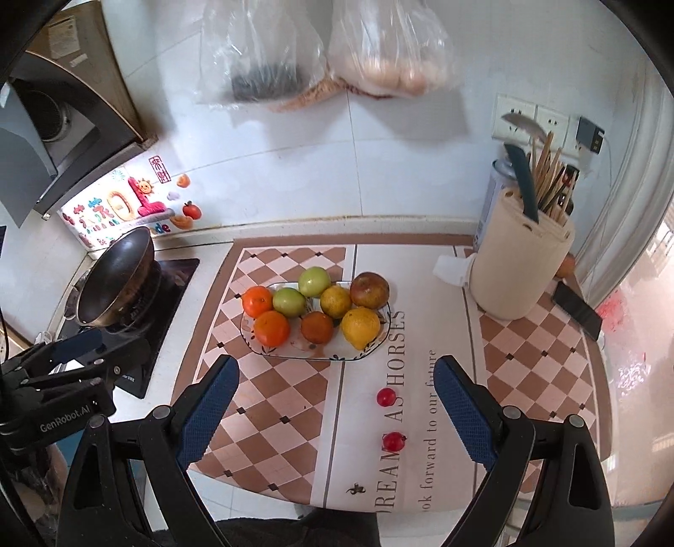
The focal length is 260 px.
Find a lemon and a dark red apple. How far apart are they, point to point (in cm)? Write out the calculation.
Lemon: at (360, 327), depth ≈ 39.3 cm
Dark red apple: at (370, 289), depth ≈ 41.2 cm
Difference in the image plane ≈ 6.0 cm
Depth difference = 41.2 - 39.3 = 1.9 cm
Straight-line distance = √(difference in the image plane² + depth difference²) = √(6.0² + 1.9²) = 6.3 cm
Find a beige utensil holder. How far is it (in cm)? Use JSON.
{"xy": [520, 269], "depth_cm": 32.5}
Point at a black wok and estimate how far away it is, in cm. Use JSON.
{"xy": [116, 282], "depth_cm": 55.3}
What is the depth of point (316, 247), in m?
0.601
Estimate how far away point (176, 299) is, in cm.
56.6
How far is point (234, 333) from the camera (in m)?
0.490
